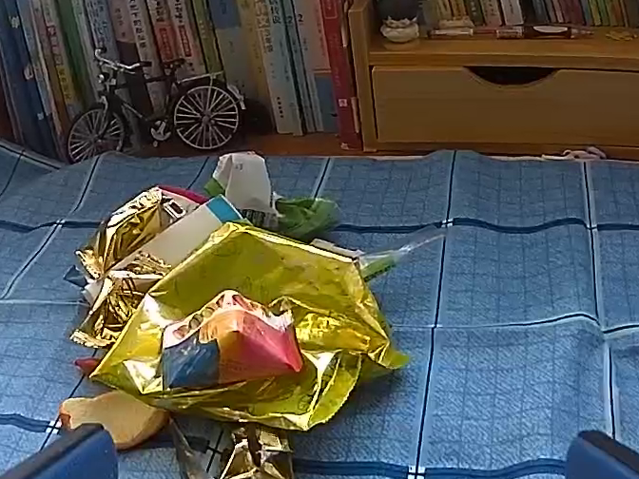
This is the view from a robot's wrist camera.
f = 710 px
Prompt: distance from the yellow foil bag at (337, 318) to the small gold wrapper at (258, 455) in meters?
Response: It's about 0.093m.

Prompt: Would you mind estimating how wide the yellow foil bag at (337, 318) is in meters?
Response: Around 0.138m, I'd say.

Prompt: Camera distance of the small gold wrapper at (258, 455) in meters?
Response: Somewhere near 0.337m.

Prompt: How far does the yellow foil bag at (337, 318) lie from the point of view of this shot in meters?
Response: 0.394m.

